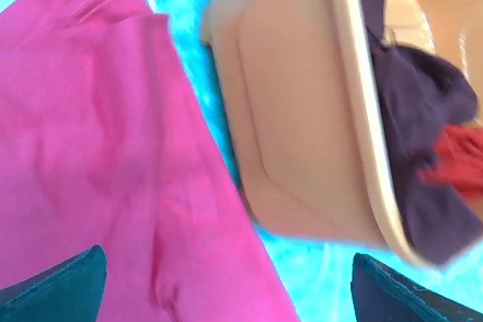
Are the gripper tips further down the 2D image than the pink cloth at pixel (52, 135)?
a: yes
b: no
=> a
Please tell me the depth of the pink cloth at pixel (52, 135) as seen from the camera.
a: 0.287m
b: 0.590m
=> a
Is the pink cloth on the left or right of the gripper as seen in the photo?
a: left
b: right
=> a
